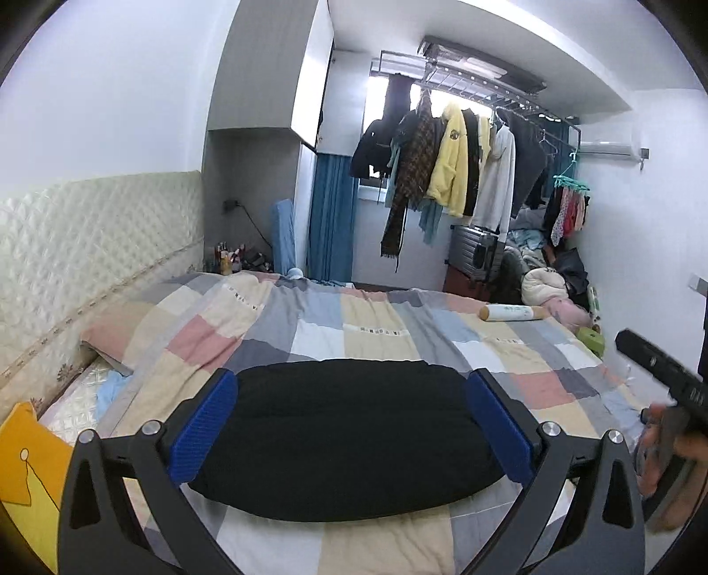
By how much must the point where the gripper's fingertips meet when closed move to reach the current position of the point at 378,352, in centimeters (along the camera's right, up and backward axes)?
(8.5, -15.3, -69.5)

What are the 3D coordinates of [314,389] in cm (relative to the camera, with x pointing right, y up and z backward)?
(-6.0, -16.0, -42.2)

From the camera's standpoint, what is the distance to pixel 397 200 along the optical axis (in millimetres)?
1627

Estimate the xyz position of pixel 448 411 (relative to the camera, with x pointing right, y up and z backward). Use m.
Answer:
(0.164, -0.203, -0.410)

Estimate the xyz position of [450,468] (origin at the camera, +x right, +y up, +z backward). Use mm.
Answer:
(148, -264, -325)

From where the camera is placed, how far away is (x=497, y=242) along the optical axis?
1.971m

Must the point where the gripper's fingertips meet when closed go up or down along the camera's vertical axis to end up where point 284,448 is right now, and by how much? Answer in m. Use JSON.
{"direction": "down", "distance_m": 0.175}

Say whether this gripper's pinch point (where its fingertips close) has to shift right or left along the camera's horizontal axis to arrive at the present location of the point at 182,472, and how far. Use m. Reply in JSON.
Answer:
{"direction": "left", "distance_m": 0.052}

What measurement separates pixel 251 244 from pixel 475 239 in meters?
1.726

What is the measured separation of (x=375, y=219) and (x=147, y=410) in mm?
2315

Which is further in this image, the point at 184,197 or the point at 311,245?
the point at 311,245

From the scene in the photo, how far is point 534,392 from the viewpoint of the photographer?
652 millimetres

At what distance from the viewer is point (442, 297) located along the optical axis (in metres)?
1.241

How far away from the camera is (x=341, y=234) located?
240.2 cm

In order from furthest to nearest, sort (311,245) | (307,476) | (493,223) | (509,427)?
(311,245), (493,223), (307,476), (509,427)

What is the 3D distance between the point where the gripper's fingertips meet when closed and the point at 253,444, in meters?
0.284

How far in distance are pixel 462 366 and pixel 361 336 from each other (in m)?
0.342

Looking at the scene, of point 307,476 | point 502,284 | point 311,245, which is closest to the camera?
point 307,476

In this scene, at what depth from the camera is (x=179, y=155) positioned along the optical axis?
1008 millimetres

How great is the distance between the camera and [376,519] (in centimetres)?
33.3

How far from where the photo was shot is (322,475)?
296 millimetres

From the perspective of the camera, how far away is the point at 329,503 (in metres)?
0.284

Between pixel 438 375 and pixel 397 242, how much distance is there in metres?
1.312

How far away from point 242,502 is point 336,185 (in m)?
2.296

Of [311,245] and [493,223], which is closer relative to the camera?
[493,223]

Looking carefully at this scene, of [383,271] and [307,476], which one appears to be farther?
[383,271]

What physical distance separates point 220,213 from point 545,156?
217.2 cm
